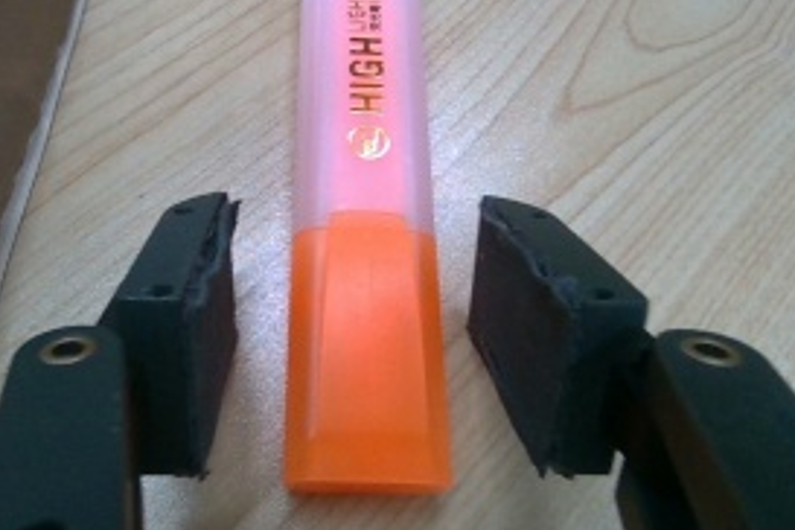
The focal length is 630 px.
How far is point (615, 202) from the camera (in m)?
0.124
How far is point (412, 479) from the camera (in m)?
0.086
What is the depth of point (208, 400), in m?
0.081
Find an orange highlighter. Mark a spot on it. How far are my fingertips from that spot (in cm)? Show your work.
Where the fingertips would meet: pixel (371, 267), depth ≈ 11.2 cm
Orange highlighter: pixel (362, 184), depth ≈ 10.7 cm
Forward = object depth − fingertip depth = 10.7 − 11.2 = -0.5 cm
Right of the fingertips ≈ -0.2 cm
Down from the fingertips ≈ -1.4 cm
Total distance = √(forward² + right² + down²) = √((-0.5)² + (-0.2)² + (-1.4)²) = 1.5 cm
